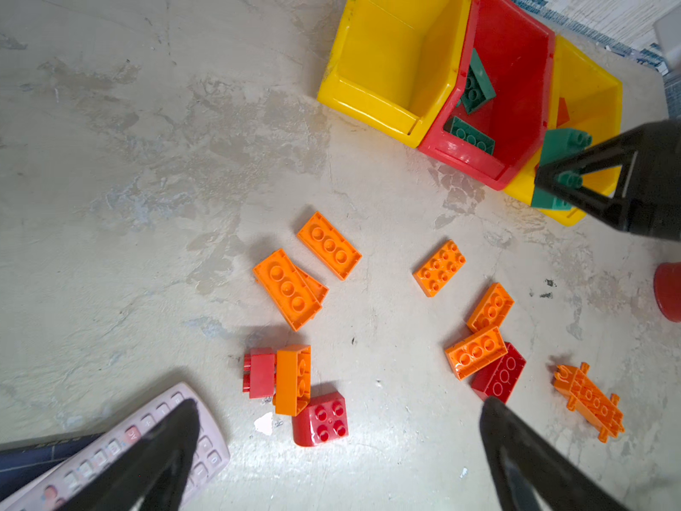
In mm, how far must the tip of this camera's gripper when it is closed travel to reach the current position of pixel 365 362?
211

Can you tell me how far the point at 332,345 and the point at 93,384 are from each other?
195 mm

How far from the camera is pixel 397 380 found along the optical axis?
0.307 m

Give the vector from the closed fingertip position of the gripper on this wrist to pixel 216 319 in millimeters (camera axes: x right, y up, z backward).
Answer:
(-110, -5, -163)

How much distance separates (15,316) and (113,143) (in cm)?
14.7

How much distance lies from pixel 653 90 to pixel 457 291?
1.960 feet

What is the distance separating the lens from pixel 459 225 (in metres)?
0.356

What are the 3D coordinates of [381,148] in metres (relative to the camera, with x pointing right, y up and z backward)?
(0.047, 0.117, -0.332)

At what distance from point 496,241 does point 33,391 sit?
0.473 metres

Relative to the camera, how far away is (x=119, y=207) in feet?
0.799

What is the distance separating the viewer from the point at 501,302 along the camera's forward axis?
0.348m

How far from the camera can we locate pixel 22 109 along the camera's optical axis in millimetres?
229

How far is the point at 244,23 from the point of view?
0.296 m

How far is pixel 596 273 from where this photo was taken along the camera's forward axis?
42.7cm

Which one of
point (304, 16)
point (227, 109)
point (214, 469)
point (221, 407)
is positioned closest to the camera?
point (214, 469)

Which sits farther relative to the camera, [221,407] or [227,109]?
[227,109]

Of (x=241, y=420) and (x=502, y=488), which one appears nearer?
(x=502, y=488)

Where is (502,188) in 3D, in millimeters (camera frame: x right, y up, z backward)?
(196, 76, -344)

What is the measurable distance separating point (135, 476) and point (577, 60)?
1.699ft

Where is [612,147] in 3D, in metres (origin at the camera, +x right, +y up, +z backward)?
(0.189, 0.070, -0.198)

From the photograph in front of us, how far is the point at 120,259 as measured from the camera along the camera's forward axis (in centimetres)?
24.0

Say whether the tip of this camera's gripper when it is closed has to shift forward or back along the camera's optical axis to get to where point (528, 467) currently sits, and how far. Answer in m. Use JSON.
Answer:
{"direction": "back", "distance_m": 0.019}

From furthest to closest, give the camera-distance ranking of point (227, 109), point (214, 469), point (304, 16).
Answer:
point (304, 16), point (227, 109), point (214, 469)

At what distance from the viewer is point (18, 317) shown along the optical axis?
215mm

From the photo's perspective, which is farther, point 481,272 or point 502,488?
point 481,272

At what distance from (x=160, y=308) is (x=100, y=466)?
4.15 inches

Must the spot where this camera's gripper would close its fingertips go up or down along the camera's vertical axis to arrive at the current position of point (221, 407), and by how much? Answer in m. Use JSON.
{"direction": "down", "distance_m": 0.075}
